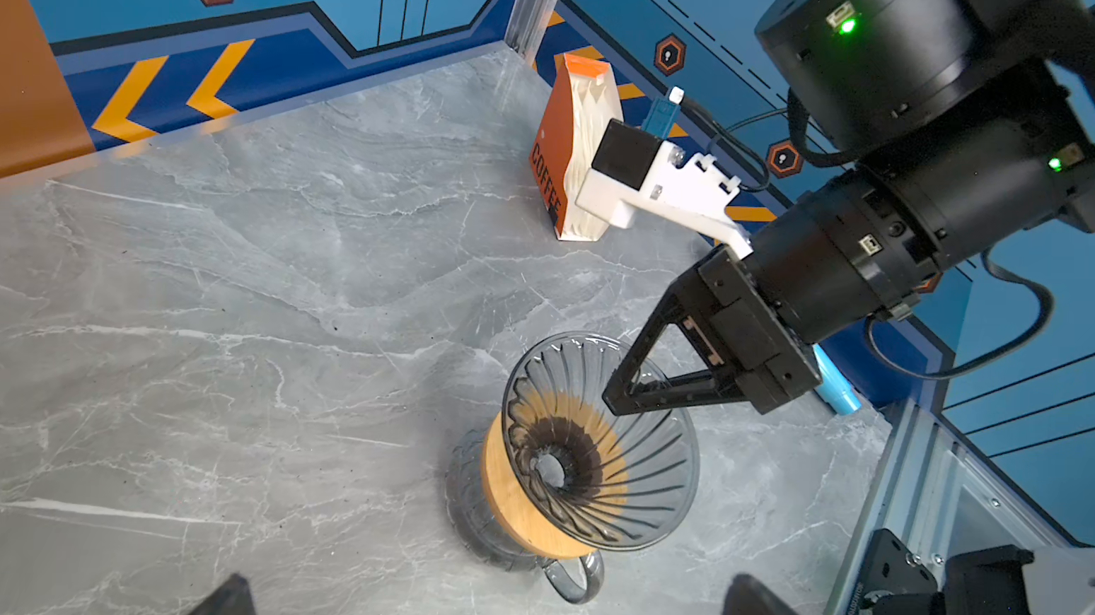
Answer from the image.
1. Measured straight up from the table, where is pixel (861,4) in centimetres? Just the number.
33.9
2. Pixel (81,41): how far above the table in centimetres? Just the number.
7.5
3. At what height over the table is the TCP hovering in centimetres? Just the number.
27.9
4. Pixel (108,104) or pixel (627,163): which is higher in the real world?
pixel (627,163)
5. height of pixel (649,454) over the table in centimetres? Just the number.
15.1
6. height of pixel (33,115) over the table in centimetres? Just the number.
2.5
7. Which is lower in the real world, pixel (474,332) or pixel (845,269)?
pixel (474,332)
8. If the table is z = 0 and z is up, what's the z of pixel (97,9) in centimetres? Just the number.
9.6
